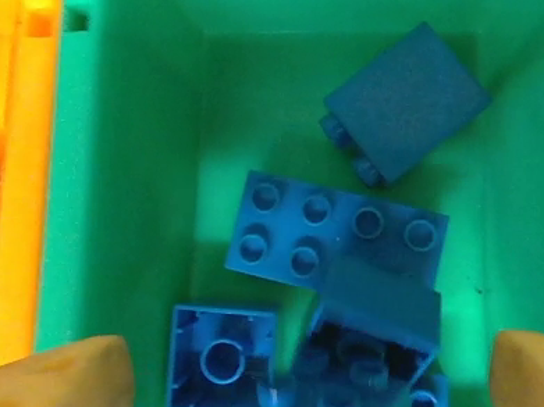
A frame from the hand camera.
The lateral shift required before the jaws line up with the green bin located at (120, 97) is five centimetres to the left.
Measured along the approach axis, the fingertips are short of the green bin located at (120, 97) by six centimetres.
